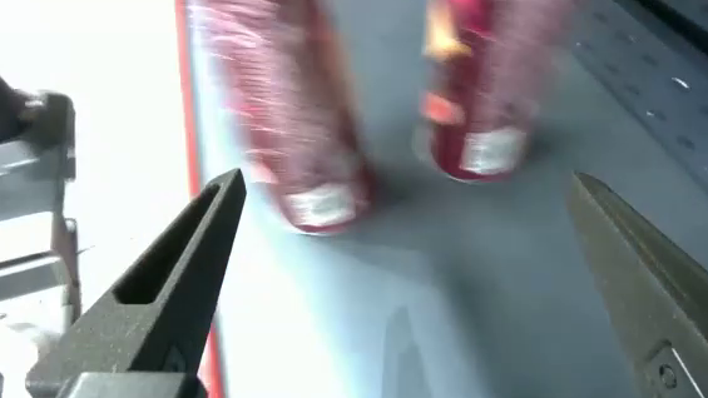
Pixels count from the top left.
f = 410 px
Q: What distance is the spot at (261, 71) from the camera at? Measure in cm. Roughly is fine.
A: 14 centimetres
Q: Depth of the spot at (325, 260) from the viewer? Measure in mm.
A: 243 millimetres
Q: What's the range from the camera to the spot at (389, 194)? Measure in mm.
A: 262 millimetres
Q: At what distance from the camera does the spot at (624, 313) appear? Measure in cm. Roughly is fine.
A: 9 centimetres
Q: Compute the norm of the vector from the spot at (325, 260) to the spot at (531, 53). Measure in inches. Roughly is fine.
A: 6 inches
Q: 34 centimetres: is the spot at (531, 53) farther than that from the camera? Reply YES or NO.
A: NO
